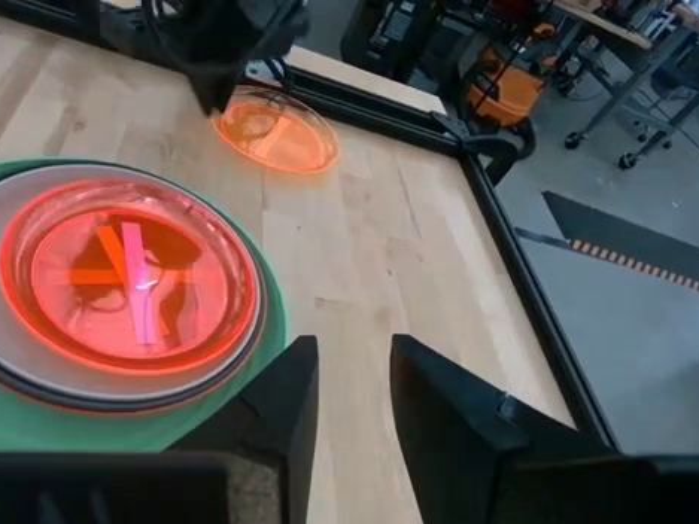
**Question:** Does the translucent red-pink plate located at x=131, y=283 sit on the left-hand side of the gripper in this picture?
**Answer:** Yep

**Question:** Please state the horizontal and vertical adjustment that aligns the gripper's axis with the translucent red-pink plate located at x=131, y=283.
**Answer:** 121 mm to the left, then 60 mm down

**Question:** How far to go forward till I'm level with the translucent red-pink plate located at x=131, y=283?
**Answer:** About 189 mm

